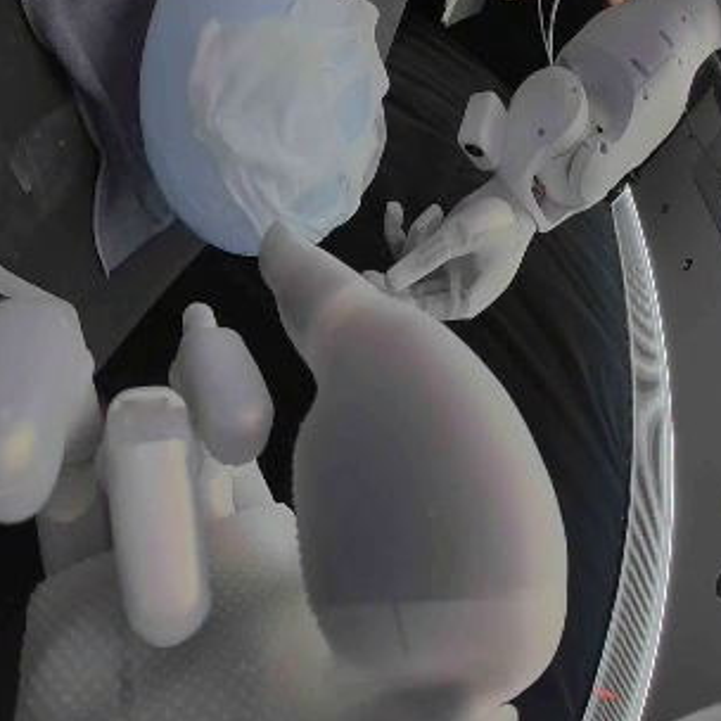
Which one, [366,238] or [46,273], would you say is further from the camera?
[366,238]

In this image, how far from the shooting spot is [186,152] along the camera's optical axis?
14.7 cm

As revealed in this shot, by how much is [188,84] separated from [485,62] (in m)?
2.791

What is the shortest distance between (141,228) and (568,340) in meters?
1.506

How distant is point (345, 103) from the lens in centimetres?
16.7

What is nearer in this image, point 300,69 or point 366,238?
point 300,69

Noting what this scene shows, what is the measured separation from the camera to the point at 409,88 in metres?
1.394

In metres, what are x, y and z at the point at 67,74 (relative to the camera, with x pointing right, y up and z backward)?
(-0.171, 0.148, -0.109)

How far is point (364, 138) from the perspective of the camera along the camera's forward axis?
19.2cm

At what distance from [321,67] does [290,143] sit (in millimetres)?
39

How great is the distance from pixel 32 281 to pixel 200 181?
6.35 inches

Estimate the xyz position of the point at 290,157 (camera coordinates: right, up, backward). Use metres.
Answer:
(-0.035, 0.091, -0.160)

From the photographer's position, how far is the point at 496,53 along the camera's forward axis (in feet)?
6.448

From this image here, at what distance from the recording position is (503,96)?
1842 millimetres

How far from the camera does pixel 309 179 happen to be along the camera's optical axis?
174 mm

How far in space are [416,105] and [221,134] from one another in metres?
1.543

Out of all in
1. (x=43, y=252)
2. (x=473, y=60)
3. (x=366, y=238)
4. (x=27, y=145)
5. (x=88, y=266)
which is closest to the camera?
(x=27, y=145)

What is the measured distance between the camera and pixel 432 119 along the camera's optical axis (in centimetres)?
136.4

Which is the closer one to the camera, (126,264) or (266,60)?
(266,60)

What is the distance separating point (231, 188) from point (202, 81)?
0.051 meters

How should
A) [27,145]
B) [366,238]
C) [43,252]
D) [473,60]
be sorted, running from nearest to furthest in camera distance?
[27,145] < [43,252] < [366,238] < [473,60]

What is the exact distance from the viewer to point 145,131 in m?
0.148

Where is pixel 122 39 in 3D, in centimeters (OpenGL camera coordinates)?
(-14.8, 18.0, -13.1)
